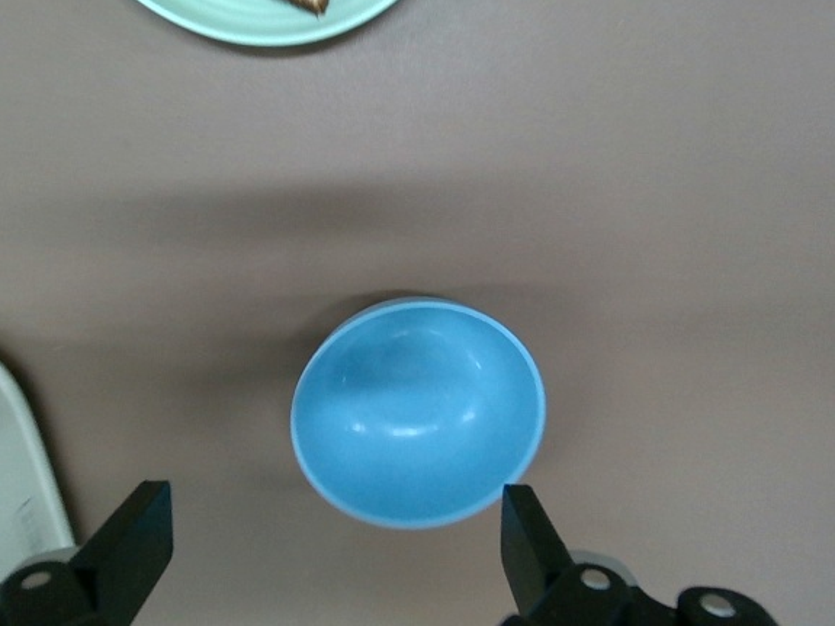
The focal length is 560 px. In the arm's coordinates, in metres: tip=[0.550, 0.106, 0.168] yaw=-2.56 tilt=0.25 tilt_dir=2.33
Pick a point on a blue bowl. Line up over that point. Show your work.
Blue bowl: pixel (417, 419)
Going straight down, the gripper lands at: (342, 333)
Error right in the image ≈ 0.043 m
Error up in the image ≈ -0.077 m
Image right, in the arm's axes = (cos(yaw), sin(yaw)) = (cos(-2.56), sin(-2.56)) = (-0.836, -0.549)
Image up, in the arm's axes = (-sin(yaw), cos(yaw)) = (0.549, -0.836)
Move = error right × image right + error up × image up = 0.043 × (-0.836, -0.549) + (-0.077) × (0.549, -0.836) = (-0.078, 0.041) m
Target = tip + move = (0.550, 0.106) + (-0.078, 0.041) = (0.472, 0.147) m
Distance to move = √((-0.078)² + 0.041²) = 0.088 m
Lined up to begin with (within 0.02 m)? 0.088 ≥ 0.02, so no
